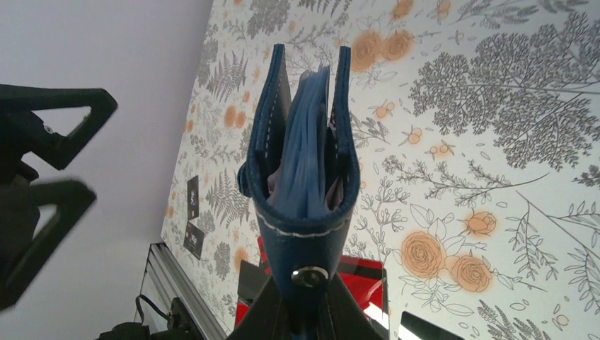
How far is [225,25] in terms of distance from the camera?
603mm

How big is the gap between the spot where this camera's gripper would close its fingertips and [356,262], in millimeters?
229

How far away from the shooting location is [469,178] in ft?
0.793

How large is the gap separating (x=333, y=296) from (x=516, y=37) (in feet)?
0.847

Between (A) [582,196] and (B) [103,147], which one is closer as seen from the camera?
(A) [582,196]

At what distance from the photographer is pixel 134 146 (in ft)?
2.219

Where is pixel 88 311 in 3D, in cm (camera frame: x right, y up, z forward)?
(-50.7, -32.9, 71.4)

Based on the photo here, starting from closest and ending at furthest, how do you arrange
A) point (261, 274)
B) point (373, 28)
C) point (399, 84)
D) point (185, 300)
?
1. point (399, 84)
2. point (373, 28)
3. point (261, 274)
4. point (185, 300)

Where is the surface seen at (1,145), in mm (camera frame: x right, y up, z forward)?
(-197, 18, 198)

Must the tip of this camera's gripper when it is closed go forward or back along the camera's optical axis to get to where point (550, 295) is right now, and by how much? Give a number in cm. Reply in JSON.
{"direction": "forward", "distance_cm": 10.2}

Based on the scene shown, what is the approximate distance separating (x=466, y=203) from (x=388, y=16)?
0.679 ft

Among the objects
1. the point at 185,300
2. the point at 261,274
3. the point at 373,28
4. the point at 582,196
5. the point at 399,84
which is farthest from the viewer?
the point at 185,300

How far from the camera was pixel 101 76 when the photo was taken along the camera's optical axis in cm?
60.2

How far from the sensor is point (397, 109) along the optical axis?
297 millimetres

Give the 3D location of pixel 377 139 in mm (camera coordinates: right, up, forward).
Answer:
(78, 33, 310)

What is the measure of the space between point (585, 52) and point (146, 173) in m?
0.754

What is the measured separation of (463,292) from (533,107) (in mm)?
147

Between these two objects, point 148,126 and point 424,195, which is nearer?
point 424,195

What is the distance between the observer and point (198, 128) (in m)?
0.643

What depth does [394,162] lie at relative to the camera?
29.3 cm

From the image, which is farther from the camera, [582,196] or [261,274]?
[261,274]

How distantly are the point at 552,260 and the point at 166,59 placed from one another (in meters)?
0.729

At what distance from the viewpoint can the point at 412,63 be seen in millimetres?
291

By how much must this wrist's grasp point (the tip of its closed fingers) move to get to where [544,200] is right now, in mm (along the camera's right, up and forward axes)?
(164, 15, 110)

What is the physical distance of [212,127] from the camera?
59.0 centimetres

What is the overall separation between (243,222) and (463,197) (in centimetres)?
32.4

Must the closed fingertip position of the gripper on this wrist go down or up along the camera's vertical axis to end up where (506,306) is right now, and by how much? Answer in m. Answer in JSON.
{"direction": "down", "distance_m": 0.061}
